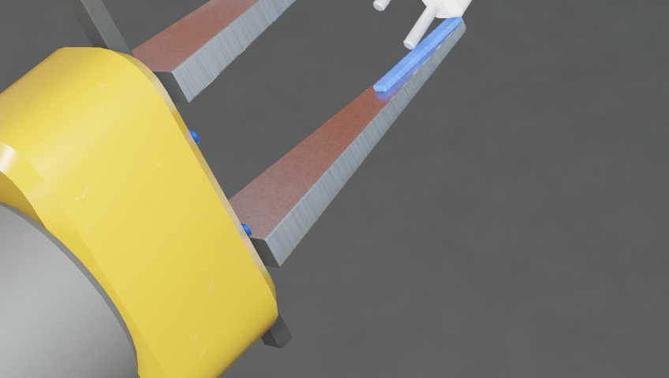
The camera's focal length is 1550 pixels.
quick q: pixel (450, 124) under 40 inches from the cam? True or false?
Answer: False
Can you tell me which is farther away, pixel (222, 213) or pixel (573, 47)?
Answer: Pixel (573, 47)
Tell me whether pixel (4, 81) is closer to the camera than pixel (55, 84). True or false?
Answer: False
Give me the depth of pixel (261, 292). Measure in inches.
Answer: 17.9 inches
